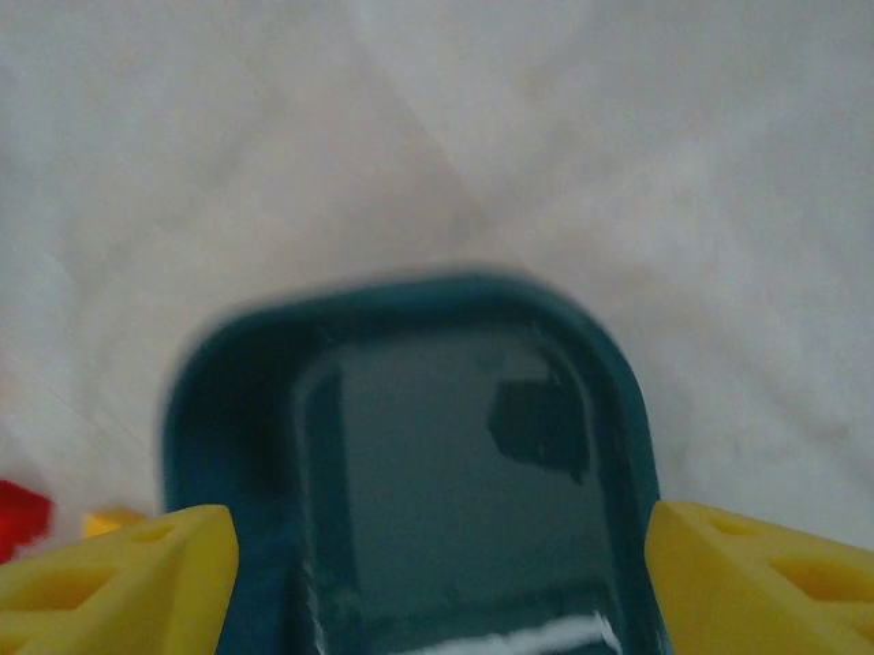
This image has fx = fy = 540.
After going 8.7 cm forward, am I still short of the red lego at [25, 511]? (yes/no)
yes

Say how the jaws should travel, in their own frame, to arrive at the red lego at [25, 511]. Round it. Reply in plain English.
Using the gripper's own axes, the move from the fingertips to the red lego at [25, 511] is 22 cm to the left, 14 cm down and 14 cm forward.

